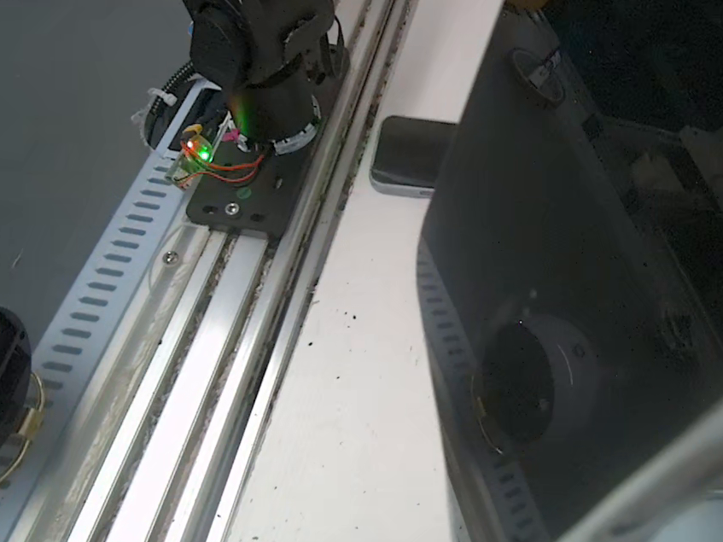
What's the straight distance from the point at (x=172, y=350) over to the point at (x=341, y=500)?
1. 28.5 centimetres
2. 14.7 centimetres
2. 14.7 centimetres
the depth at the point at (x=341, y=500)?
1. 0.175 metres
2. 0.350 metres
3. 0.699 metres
2. 0.350 metres
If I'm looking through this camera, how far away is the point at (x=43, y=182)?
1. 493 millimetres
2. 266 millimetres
1. 493 millimetres
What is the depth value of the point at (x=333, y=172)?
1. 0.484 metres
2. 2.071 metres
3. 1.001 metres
1. 0.484 metres
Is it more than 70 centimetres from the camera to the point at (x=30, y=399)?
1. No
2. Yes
1. No
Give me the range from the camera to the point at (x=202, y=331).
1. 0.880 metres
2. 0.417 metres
2. 0.417 metres
